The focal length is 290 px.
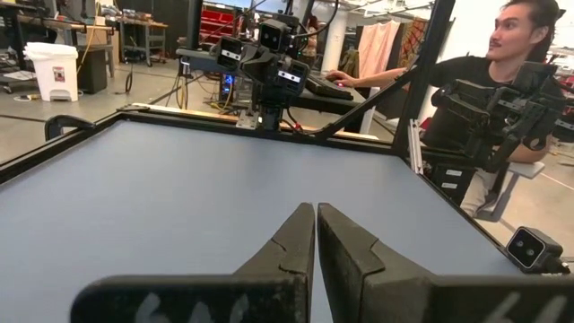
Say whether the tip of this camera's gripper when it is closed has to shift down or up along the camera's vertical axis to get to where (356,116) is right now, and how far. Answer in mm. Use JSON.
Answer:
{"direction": "up", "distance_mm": 147}

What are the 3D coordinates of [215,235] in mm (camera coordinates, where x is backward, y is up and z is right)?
(-390, -96, -99)

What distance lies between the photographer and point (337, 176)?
615 millimetres

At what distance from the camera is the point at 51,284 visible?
29.2 cm

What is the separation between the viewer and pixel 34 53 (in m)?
3.108

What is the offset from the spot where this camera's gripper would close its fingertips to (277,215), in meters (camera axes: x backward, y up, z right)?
(-0.341, -0.061, -0.029)

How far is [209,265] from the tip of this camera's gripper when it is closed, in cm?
27.5

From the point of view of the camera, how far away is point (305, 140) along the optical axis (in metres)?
0.771

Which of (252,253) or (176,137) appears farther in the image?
(176,137)

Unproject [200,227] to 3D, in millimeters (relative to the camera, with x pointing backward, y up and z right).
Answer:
(-400, -87, -123)

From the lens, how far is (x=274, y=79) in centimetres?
55.5

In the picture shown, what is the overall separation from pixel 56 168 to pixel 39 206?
0.115m

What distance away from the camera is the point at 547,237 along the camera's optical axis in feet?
1.314

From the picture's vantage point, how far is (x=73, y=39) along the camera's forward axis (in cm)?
386.6

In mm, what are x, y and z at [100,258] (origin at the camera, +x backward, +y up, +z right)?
(-327, -108, -216)

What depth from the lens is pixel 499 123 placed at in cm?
76.4

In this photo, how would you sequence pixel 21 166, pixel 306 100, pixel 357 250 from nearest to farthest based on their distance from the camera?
pixel 357 250, pixel 21 166, pixel 306 100

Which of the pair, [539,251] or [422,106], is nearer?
[539,251]

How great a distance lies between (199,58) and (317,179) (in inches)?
31.17

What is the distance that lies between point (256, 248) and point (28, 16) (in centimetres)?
471.1

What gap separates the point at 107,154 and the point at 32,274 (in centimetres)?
28.9

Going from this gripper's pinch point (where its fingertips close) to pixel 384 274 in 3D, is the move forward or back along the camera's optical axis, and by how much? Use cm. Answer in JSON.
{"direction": "back", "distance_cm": 5.2}

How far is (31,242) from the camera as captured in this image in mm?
329

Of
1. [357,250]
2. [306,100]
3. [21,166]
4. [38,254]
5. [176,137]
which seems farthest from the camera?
[306,100]

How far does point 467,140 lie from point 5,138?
317.5 cm

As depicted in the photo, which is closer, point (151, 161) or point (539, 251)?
point (539, 251)

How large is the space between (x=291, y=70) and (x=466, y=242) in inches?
16.61
